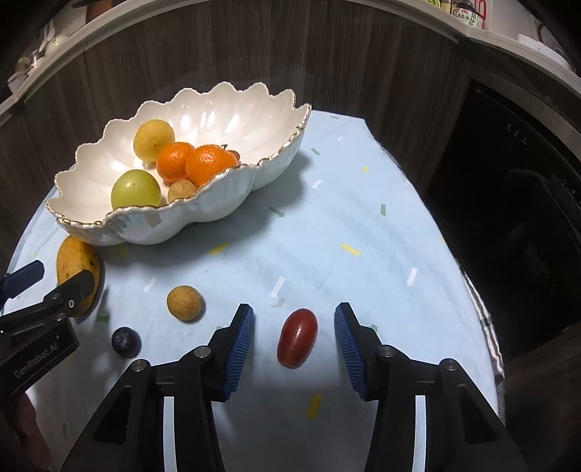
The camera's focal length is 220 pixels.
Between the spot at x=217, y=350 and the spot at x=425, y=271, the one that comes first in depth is the spot at x=217, y=350.
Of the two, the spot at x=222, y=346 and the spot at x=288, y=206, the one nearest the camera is the spot at x=222, y=346.
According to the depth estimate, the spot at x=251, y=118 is 24 cm from the camera.
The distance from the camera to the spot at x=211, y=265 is 15 cm.
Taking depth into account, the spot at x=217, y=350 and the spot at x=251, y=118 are 26 cm apart.
